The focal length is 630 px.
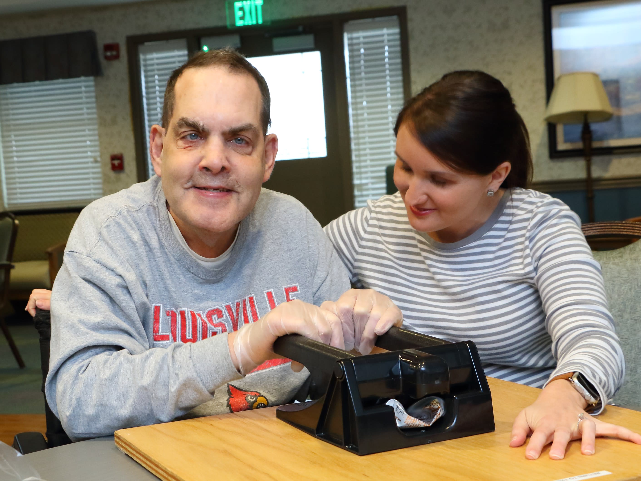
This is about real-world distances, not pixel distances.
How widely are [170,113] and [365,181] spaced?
15.7ft

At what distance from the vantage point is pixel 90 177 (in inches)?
254

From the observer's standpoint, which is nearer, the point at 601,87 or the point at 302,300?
the point at 302,300

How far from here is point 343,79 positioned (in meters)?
5.79

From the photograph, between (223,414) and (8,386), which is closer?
(223,414)

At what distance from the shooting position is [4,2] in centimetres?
586

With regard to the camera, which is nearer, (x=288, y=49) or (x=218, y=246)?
(x=218, y=246)

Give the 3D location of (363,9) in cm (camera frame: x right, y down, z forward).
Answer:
(39, -210, 570)

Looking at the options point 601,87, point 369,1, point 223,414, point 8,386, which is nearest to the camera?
point 223,414

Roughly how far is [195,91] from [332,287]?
1.57 ft

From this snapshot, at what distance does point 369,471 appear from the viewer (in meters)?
0.68

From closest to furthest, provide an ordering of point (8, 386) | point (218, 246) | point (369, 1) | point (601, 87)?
point (218, 246), point (8, 386), point (601, 87), point (369, 1)

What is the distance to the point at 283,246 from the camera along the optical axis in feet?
4.22

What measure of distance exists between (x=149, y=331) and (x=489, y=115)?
0.82m

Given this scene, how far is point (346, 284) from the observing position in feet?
4.41

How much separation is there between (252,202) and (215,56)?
0.93 feet

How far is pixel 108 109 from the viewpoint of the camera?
249 inches

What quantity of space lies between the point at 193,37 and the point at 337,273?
207 inches

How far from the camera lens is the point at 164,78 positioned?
6163 millimetres

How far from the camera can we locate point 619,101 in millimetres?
5258

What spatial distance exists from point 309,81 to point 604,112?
257cm

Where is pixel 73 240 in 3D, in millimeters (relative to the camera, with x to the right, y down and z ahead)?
(-434, -1, 1099)

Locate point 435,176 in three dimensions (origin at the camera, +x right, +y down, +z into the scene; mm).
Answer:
(247, -138, 1345)
